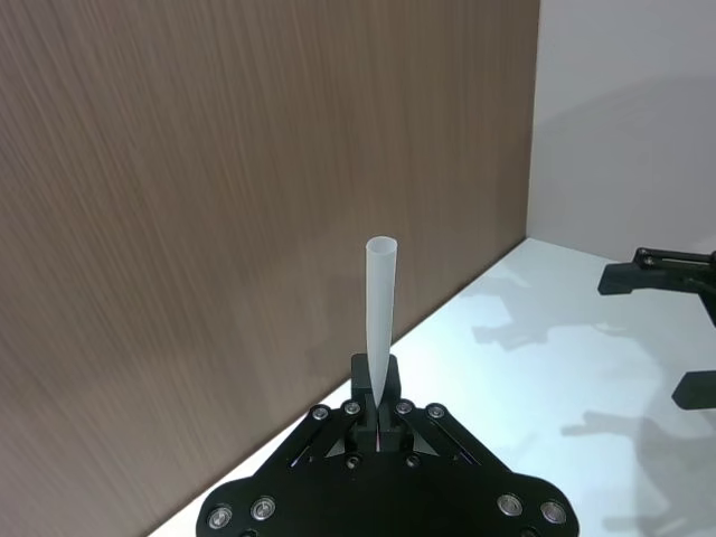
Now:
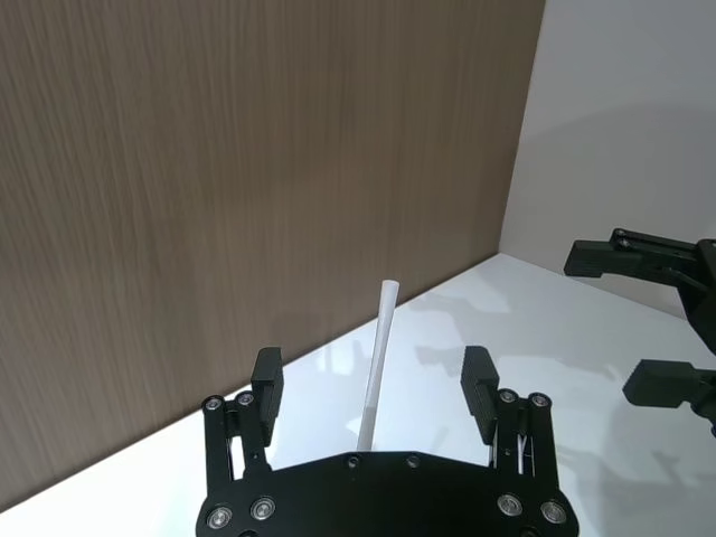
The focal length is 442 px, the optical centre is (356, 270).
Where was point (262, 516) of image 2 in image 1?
on the gripper
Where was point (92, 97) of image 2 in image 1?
[137, 220]
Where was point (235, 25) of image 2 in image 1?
[241, 117]
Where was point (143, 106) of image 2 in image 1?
[179, 212]
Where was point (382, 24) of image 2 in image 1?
[375, 61]
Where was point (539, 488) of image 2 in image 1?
on the gripper
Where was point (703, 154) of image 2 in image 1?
out of view
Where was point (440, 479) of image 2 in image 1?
on the gripper
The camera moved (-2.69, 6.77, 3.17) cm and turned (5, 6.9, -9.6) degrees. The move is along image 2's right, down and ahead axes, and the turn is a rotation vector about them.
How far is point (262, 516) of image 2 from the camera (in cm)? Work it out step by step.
Same point in image 1: it moves with the camera, so can't triangulate
Depth ≈ 11.8 cm
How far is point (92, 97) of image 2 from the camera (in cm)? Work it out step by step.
Same point in image 1: (137, 220)
Lens distortion: small
Without the rotation = (137, 220) rotated by (-5, -6.9, 9.6) degrees = (78, 214)
Disparity in y = 214 - 97 = 117 px
Pixels from centre = 214 - 270 = -56 px
Depth = (focal length * move down - pixels from centre * move ahead) / disparity = (442 * 6.77 - (-56) * 3.17) / 117 = (2992.34 - (-177.52)) / 117 = 3169.86 / 117 = 27.1 cm
